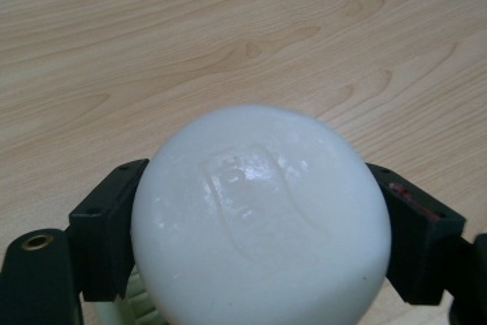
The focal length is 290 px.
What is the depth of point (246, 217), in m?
0.066
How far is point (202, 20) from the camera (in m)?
0.221
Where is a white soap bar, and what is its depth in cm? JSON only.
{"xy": [261, 226], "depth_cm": 6.6}
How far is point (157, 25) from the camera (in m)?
0.218
